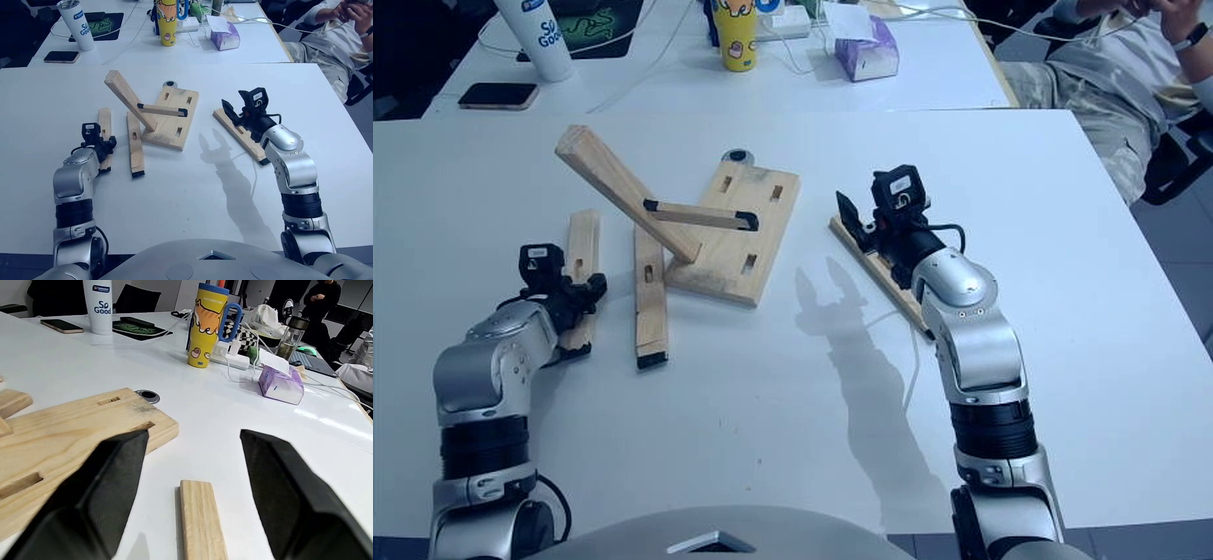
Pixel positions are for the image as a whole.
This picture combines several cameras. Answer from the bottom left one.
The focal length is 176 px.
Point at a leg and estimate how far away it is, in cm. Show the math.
Pixel: (201, 519)
Endpoints: (182, 521), (219, 518)
Size in pixels = √((219 − 182)² + (521 − 518)²) = 37 px
Physical size ≈ 3.6 cm
Distance from the camera = focal length × physical size / size in pixels = 176 × 3.6 / 37 = 17.1 cm
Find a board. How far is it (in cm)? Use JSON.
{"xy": [69, 431], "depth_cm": 21.9}
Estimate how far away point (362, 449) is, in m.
0.367
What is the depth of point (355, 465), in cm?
31.8
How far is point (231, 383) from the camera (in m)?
0.523
